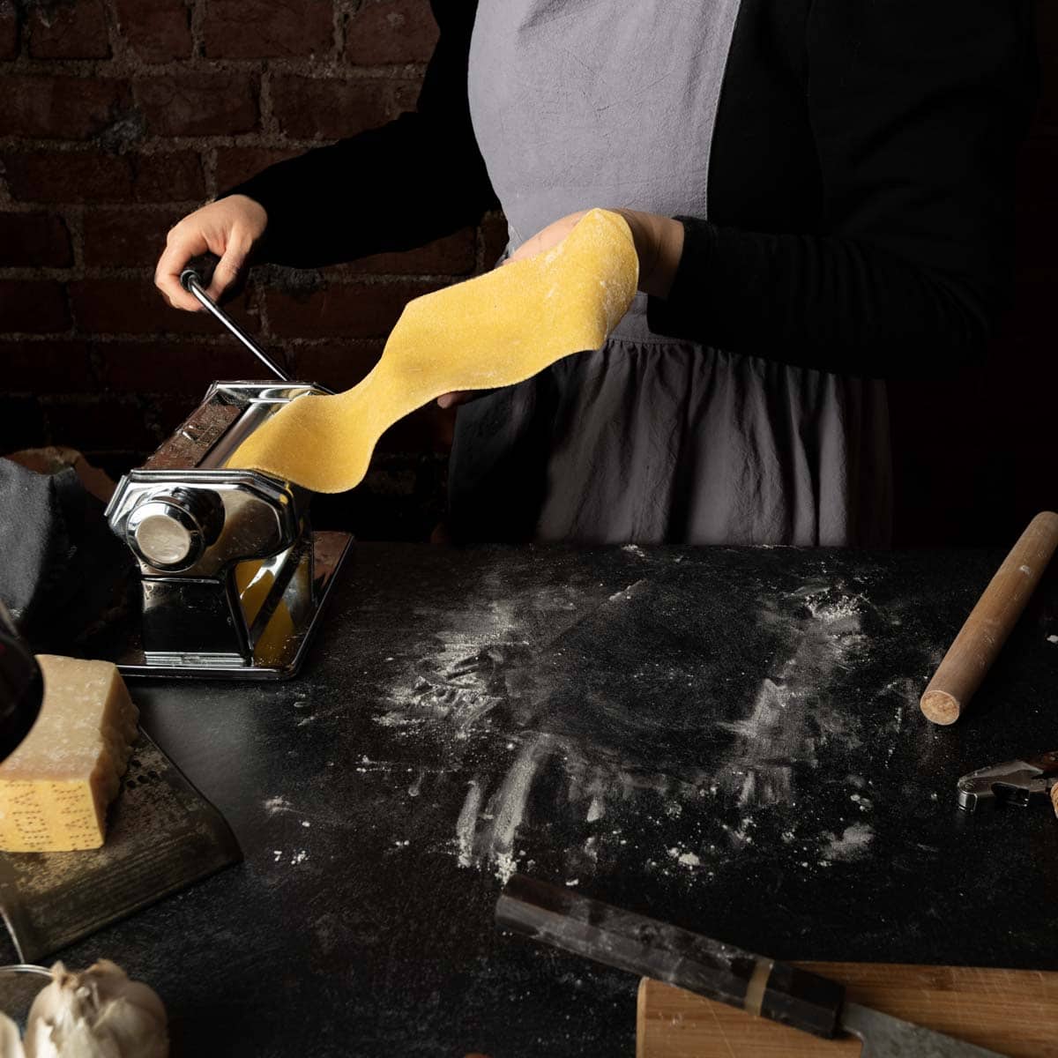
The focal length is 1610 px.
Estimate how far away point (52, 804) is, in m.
0.768
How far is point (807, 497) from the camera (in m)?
1.102
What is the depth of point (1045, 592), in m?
0.987
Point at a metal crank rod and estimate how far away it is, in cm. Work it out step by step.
Pixel: (227, 321)
Opposite edges: (181, 271), (286, 381)
Span in pixels = √((286 − 181)² + (381 − 271)²) = 152 px
Actual span ≈ 10.0 cm
Distance from the camera = focal length × actual span / span in pixels = 1610 × 10.0 / 152 = 105.9 cm
